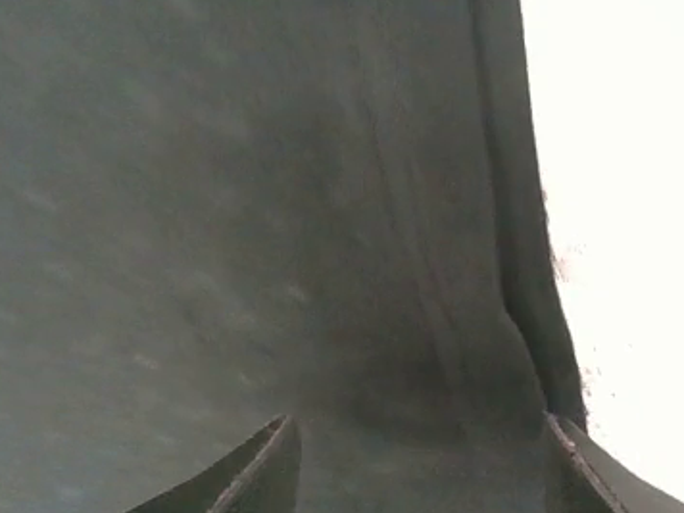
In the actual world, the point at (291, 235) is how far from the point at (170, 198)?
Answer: 2.4 centimetres
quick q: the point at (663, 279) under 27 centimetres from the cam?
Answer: Yes
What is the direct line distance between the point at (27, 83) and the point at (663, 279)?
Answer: 12.3 centimetres
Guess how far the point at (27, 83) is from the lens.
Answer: 14.6 centimetres
